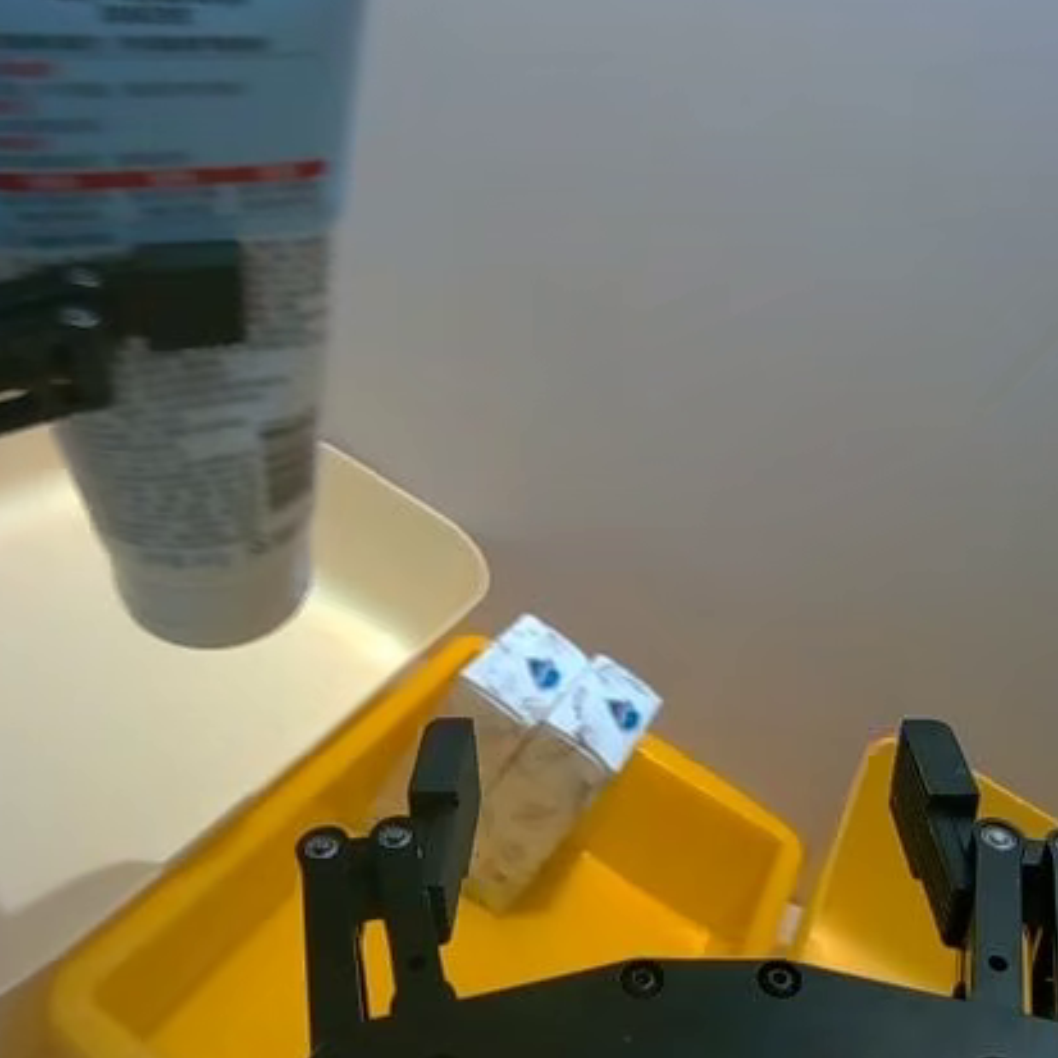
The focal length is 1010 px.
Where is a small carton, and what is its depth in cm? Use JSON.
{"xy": [580, 749], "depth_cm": 38.0}
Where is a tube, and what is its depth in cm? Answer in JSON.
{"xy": [124, 90], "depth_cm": 15.4}
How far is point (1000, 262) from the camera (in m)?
0.384
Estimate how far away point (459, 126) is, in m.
0.448
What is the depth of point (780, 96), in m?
0.395
